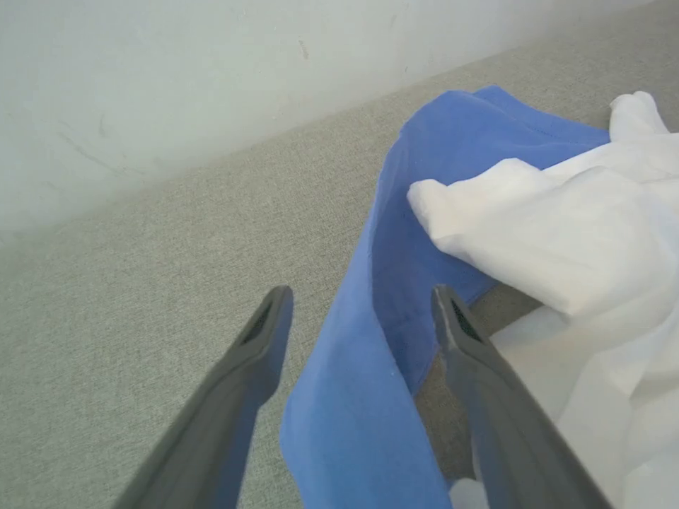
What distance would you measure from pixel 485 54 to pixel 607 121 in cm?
25.6

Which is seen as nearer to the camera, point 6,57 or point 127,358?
point 127,358

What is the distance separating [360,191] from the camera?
25.4 cm

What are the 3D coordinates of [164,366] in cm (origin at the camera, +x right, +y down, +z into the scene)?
(-10.0, 6.4, 21.1)

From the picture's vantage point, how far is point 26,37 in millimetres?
306

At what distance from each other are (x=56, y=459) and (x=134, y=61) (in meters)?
0.335

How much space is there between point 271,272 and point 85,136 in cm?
31.3

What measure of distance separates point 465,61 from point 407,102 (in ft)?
0.666

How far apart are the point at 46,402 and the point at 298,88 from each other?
36.6cm

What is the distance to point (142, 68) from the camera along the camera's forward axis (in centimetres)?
35.3

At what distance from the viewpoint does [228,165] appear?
0.320 meters

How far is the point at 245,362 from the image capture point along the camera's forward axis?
0.078 meters

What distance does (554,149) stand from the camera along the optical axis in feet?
0.728

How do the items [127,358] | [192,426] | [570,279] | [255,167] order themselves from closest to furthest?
[192,426]
[570,279]
[127,358]
[255,167]

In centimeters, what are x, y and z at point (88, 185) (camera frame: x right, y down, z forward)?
(-30.2, -8.3, 44.2)

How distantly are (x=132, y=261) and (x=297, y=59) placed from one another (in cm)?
27.0

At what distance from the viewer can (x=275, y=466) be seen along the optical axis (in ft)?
0.550

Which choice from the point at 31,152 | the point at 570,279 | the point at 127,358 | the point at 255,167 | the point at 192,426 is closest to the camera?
the point at 192,426

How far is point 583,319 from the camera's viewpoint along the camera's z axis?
0.132 metres

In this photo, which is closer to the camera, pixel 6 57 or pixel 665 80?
pixel 665 80

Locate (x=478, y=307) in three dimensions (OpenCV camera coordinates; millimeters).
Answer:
(74, 28, 182)

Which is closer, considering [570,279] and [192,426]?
[192,426]

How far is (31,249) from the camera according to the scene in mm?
316
